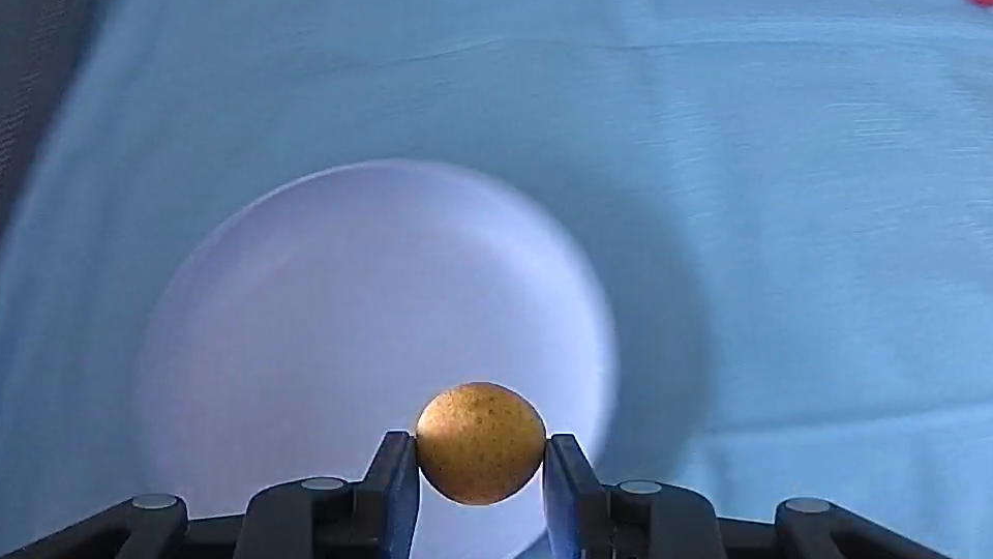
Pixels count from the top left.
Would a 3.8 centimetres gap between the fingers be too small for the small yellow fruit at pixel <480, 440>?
No
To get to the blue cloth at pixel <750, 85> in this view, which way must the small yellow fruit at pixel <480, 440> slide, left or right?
Right
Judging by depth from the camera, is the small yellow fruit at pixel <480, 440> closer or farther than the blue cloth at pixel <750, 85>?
Closer
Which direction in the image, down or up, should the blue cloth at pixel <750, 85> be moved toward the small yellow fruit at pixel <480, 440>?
Down
